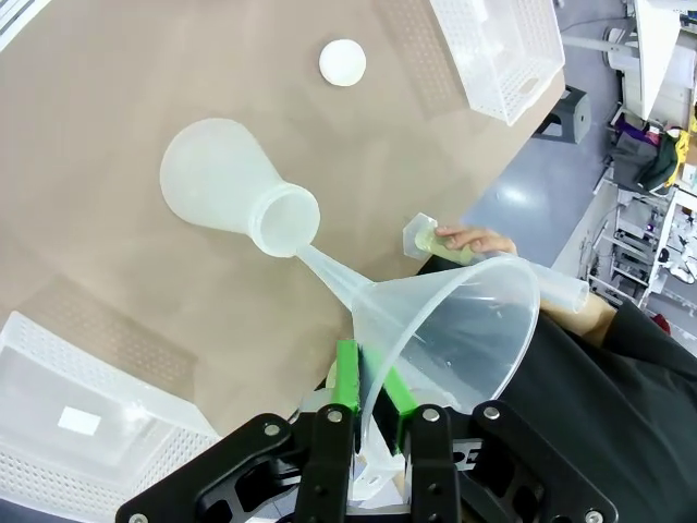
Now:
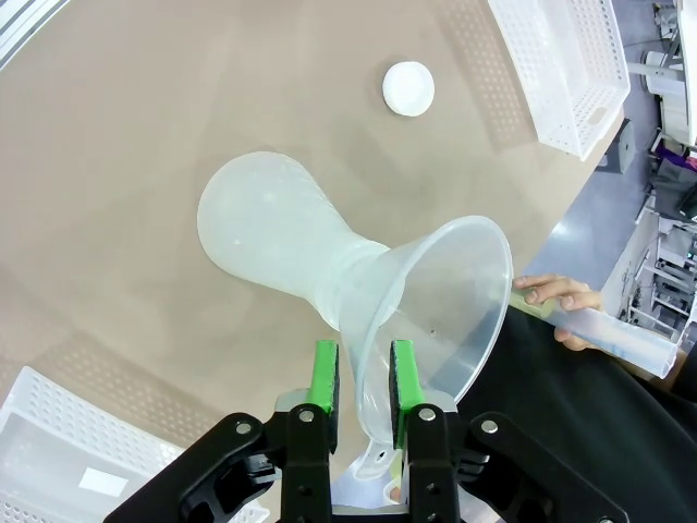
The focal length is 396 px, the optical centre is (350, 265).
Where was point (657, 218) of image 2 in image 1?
[616, 189]
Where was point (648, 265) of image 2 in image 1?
[607, 235]
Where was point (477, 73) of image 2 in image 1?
[409, 48]
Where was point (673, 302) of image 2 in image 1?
[633, 272]
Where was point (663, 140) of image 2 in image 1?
[624, 114]
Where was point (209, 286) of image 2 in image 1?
[170, 233]
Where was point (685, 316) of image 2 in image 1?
[644, 286]
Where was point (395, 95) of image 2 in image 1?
[330, 68]
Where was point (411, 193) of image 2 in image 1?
[345, 153]
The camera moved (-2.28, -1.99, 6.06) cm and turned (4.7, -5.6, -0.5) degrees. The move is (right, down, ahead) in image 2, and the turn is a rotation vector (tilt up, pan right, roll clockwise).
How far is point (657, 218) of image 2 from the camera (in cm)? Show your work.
Same point in image 1: (616, 189)
Lens distortion: too large to triangulate
Depth ≈ 397.5 cm
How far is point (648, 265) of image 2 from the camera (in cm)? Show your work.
Same point in image 1: (607, 235)
Lens distortion: too large to triangulate
Depth ≈ 430.3 cm
